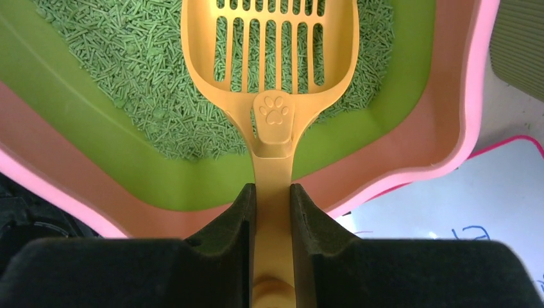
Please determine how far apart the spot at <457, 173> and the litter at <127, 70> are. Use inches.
15.7
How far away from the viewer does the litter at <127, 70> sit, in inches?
8.5
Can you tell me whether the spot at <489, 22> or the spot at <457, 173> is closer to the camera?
spot at <489, 22>
